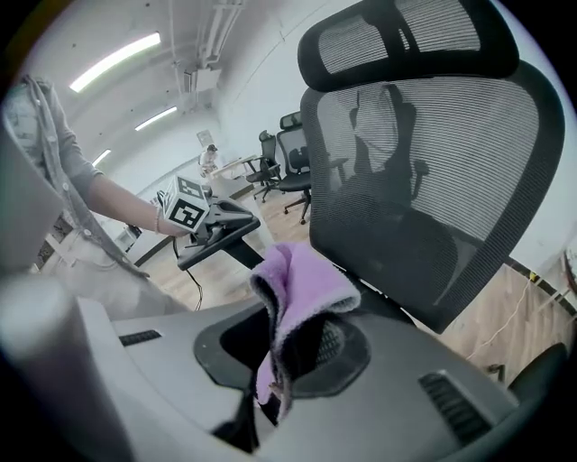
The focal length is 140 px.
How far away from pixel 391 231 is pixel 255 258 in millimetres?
372

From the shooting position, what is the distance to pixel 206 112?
11.261ft

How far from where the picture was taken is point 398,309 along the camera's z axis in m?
0.311

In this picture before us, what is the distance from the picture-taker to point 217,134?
13.244 ft

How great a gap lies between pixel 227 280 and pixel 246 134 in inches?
119.83

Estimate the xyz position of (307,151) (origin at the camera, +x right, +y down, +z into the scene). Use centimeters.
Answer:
(5.1, -21.8, 35.2)

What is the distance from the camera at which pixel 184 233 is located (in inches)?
10.02

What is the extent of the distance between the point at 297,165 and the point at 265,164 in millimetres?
791

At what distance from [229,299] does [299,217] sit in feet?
3.790

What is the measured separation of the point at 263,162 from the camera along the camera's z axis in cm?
218.9

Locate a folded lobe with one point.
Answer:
(303,288)

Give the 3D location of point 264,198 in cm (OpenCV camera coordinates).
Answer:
(-45.0, -53.8, 239.6)

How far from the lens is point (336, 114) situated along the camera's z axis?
0.819ft

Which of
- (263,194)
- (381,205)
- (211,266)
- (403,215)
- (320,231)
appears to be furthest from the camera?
(263,194)

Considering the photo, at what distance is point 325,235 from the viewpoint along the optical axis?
0.408 meters

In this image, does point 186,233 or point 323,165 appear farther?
point 323,165

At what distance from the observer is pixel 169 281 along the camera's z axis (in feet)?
4.470

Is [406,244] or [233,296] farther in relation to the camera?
[233,296]
